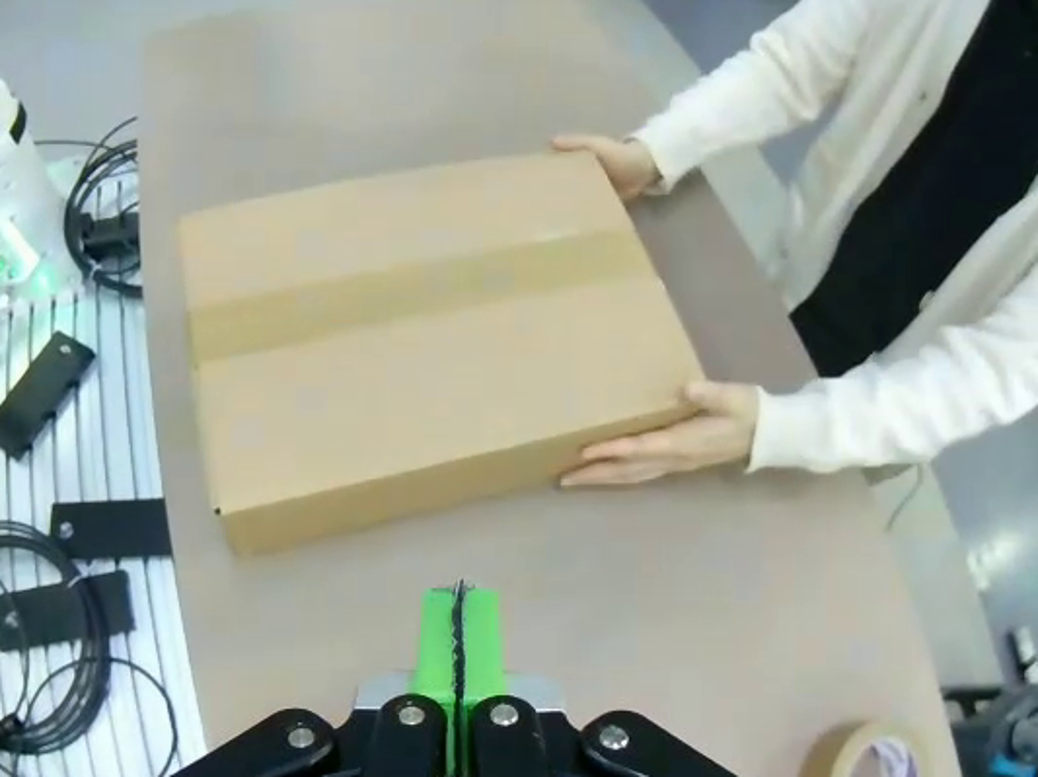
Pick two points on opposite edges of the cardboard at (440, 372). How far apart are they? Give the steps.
Actual size ≈ 26.0 cm
Edges: (393, 174), (471, 498)
Size in pixels = sqrt((471 - 393)^2 + (498 - 174)^2) = 333 px
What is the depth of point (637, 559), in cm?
52.9
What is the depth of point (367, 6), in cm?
80.3
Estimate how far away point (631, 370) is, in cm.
47.8
